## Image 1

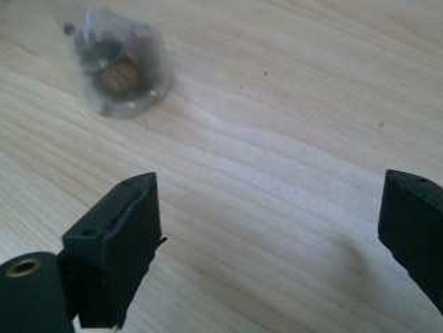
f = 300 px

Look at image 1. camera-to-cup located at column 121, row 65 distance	14.1 centimetres
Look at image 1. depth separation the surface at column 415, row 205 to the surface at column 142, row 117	8.3 centimetres
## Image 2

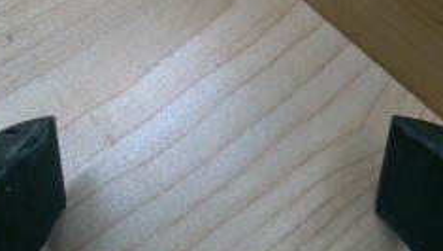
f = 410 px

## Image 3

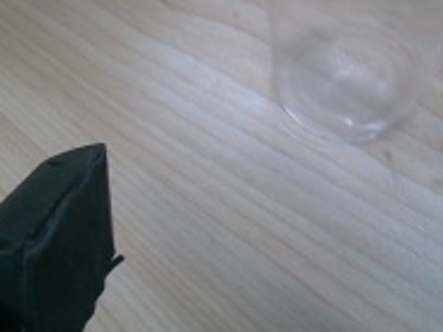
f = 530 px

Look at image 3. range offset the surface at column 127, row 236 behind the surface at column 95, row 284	6.5 centimetres
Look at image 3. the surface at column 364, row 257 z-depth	14.5 centimetres
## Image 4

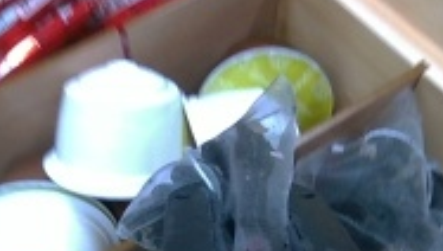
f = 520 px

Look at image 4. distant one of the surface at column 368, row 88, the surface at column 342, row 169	The surface at column 368, row 88
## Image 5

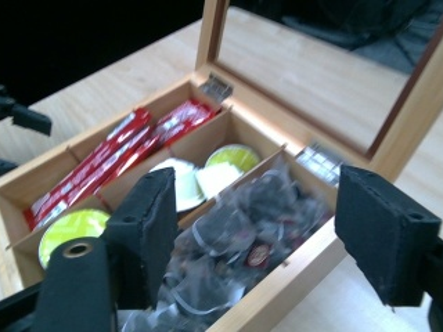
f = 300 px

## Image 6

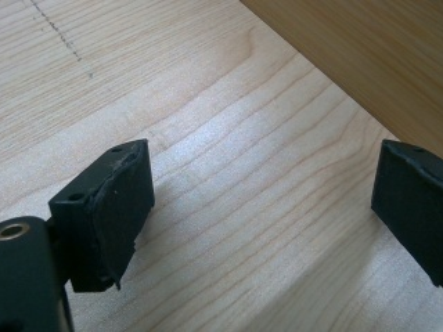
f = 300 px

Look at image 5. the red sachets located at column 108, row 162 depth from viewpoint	27.3 centimetres
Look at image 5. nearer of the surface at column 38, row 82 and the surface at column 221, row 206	The surface at column 221, row 206
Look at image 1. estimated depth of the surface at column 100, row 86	14.3 centimetres
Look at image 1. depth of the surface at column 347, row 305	10.3 centimetres
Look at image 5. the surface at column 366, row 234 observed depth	8.4 centimetres
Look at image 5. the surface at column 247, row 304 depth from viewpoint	17.0 centimetres
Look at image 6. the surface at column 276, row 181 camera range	10.6 centimetres
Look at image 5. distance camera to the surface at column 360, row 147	21.0 centimetres
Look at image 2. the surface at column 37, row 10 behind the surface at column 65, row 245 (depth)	3.2 centimetres
